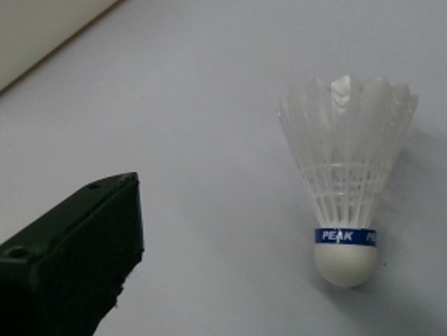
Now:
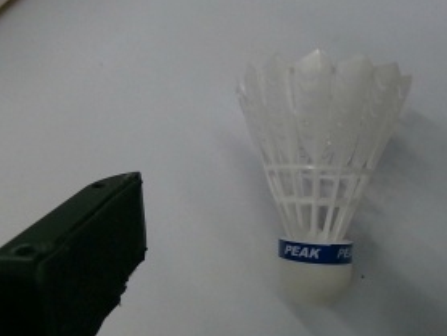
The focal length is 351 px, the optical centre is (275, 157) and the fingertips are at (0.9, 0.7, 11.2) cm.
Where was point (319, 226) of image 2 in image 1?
[350, 215]
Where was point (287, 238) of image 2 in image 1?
[323, 227]
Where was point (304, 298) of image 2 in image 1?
[339, 276]
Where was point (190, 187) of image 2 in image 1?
[229, 196]
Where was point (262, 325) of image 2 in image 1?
[300, 309]
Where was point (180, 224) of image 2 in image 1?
[222, 227]
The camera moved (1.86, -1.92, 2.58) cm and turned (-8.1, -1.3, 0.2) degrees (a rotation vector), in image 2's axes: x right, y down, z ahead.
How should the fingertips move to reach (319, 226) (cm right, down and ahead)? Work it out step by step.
Same point in image 1: (350, 215)
Lens distortion: small
With the camera's turn undone = (350, 215) rotated by (8.1, 1.3, -0.2) degrees = (357, 165)
Parallax in y = 165 - 226 = -61 px
Pixels from centre = 165 - 157 = 8 px
Depth = (focal length * move down - pixels from centre * move ahead) / parallax = (351 * (-1.92) - 8 * 2.58) / (-61) = (-673.92 - 20.64) / (-61) = -694.56 / (-61) = 11.4 cm
Right of the camera = (x - centre x) * depth / focal length = (319 - 275) * 11.4 / 351 = 1.4 cm
Down from the camera = (y - centre y) * depth / focal length = (226 - 157) * 11.4 / 351 = 2.2 cm
Offset = (right, down, depth) - fingertips = (1.4, 2.2, 11.4) - (0.9, 0.7, 11.2) = (0.5, 1.5, 0.2) cm
Between the fingers? maybe
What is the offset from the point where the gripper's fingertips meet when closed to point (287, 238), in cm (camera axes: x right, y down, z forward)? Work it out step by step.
Same point in image 1: (323, 227)
Lens distortion: small
With the camera's turn undone = (323, 227) rotated by (8.1, 1.3, -0.2) degrees = (330, 176)
Parallax in y = 176 - 238 = -62 px
Pixels from centre = 176 - 157 = 19 px
Depth = (focal length * move down - pixels from centre * move ahead) / parallax = (351 * (-1.92) - 19 * 2.58) / (-62) = (-673.92 - 49.02) / (-62) = -722.94 / (-62) = 11.7 cm
Right of the camera = (x - centre x) * depth / focal length = (287 - 275) * 11.7 / 351 = 0.4 cm
Down from the camera = (y - centre y) * depth / focal length = (238 - 157) * 11.7 / 351 = 2.7 cm
Offset = (right, down, depth) - fingertips = (0.4, 2.7, 11.7) - (0.9, 0.7, 11.2) = (-0.5, 2.0, 0.5) cm
Between the fingers? no
